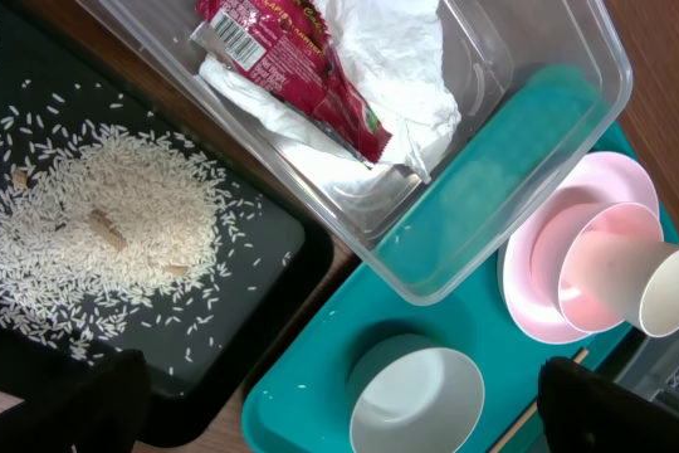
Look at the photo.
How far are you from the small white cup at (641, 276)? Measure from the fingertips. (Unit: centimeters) About 31.3 centimeters.
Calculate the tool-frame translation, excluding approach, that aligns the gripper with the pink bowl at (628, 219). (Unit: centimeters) Right: 24.8 centimeters, down: 7.7 centimeters.
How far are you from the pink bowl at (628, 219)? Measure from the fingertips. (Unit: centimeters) About 36.2 centimeters.
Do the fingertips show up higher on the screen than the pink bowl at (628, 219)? No.
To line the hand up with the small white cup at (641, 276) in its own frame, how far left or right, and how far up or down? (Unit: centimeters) Right: 22.7 centimeters, down: 9.7 centimeters.
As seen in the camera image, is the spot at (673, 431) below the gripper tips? Yes.
